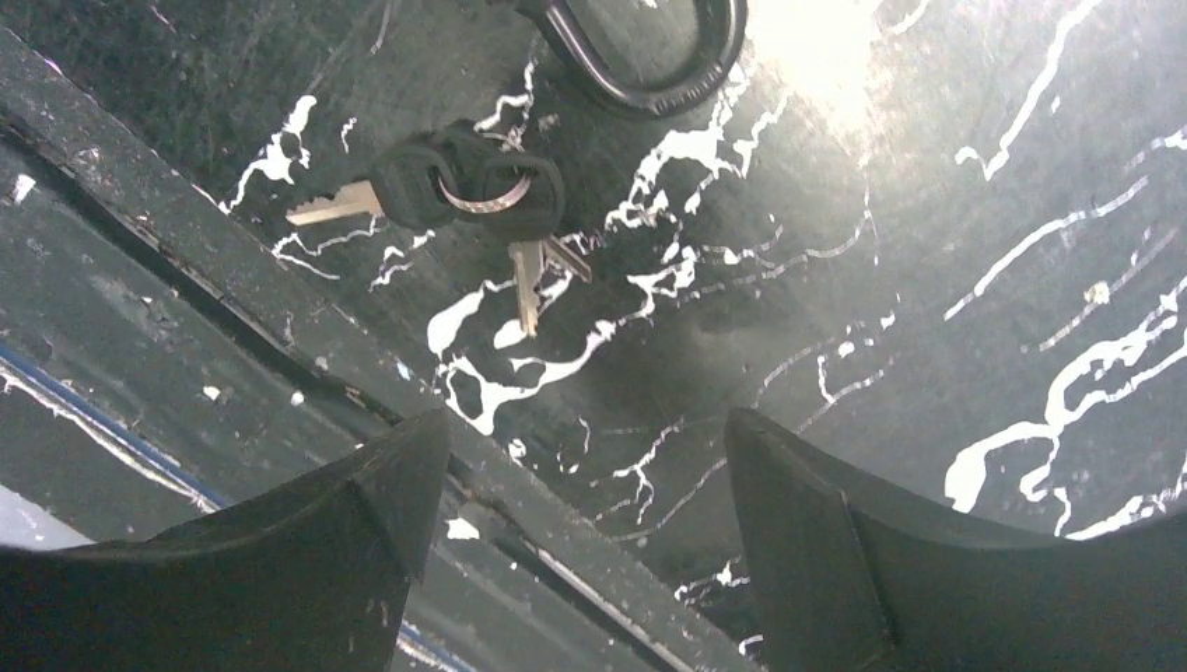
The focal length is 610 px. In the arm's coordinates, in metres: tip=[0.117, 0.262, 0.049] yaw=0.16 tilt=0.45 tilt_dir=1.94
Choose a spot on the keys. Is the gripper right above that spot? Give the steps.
Keys: at (469, 188)
Spot straight below the gripper: (579, 351)
Offset right in the image ≈ -0.028 m
Offset up in the image ≈ 0.048 m
Image right, in the arm's axes = (cos(yaw), sin(yaw)) = (cos(0.16), sin(0.16)) = (0.987, 0.159)
Image up, in the arm's axes = (-sin(yaw), cos(yaw)) = (-0.159, 0.987)
Move = offset right · image right + offset up · image up = -0.028 · (0.987, 0.159) + 0.048 · (-0.159, 0.987) = (-0.035, 0.043) m
Goal = tip + move = (0.117, 0.262) + (-0.035, 0.043) = (0.082, 0.305) m
Distance to move = √((-0.035)² + 0.043²) = 0.055 m
Lined up (within 0.02 m)? 0.055 ≥ 0.02, so no
